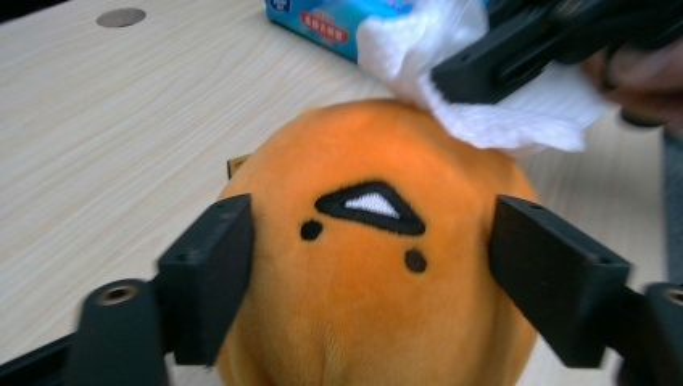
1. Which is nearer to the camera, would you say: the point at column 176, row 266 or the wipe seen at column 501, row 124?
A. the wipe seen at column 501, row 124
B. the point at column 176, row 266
B
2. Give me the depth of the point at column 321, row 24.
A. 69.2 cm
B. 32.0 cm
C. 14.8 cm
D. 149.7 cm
B
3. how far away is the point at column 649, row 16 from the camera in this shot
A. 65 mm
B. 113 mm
B
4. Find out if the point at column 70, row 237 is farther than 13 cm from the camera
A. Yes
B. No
A
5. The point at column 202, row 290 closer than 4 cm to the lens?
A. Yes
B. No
B
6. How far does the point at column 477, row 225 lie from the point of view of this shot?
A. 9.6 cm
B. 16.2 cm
A
